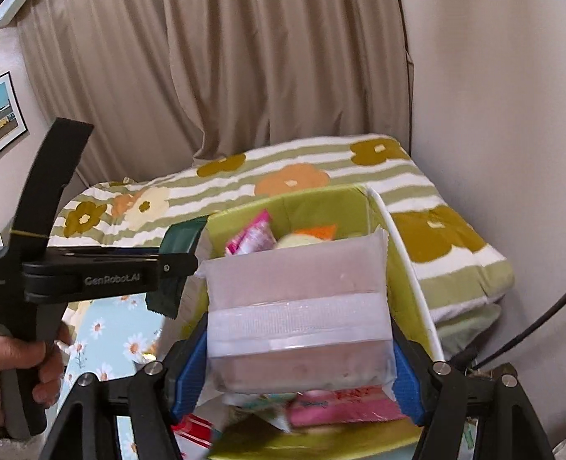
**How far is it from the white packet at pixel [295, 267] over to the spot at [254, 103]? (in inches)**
Approx. 53.5 in.

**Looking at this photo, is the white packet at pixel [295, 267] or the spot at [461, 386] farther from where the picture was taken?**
The white packet at pixel [295, 267].

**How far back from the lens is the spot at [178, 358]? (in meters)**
Approx. 0.079 m.

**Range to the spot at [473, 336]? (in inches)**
Approx. 19.1 in.

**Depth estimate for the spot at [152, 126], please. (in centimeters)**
Approx. 130.2 cm.

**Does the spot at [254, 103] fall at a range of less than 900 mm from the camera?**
No.

